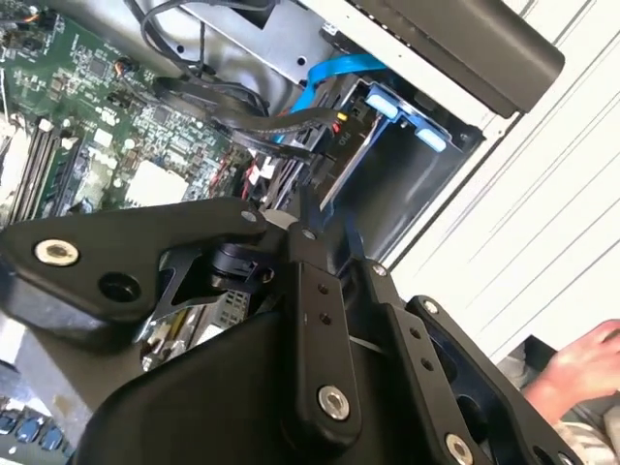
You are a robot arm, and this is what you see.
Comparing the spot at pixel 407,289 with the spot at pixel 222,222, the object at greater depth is the spot at pixel 407,289.
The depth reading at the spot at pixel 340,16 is 16.2 cm.
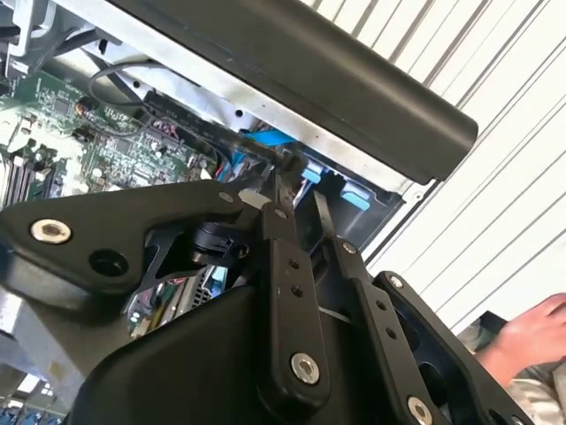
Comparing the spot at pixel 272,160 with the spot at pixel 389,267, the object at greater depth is the spot at pixel 389,267.
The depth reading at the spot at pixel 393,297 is 11.2 cm.
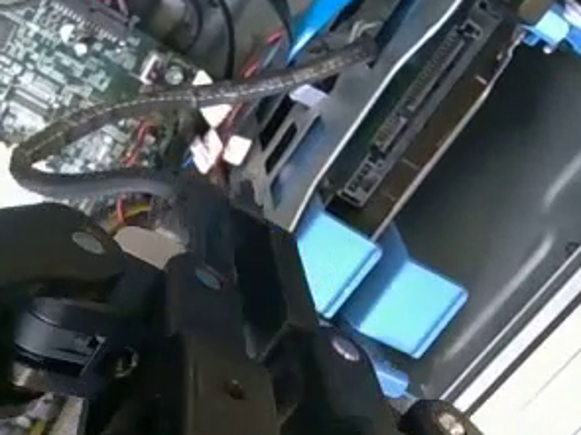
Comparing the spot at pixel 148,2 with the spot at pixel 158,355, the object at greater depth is the spot at pixel 148,2.
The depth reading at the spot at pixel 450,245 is 27.7 cm.
